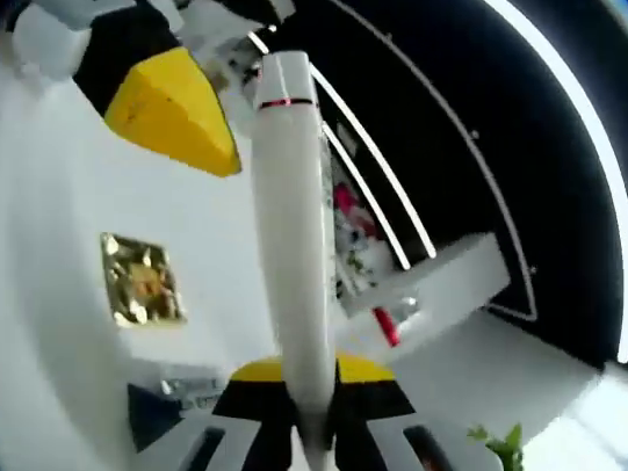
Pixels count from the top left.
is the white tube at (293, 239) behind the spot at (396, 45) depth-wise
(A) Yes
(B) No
B
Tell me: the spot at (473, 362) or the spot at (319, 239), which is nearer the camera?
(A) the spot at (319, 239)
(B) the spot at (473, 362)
A
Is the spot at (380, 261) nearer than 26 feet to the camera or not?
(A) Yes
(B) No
A
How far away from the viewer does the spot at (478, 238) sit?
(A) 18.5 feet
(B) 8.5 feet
B
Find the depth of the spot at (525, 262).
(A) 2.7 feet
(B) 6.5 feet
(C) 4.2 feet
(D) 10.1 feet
B
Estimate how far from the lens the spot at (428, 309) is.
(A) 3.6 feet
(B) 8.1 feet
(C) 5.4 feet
B
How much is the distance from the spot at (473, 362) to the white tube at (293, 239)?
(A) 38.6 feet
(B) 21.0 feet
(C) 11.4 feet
C
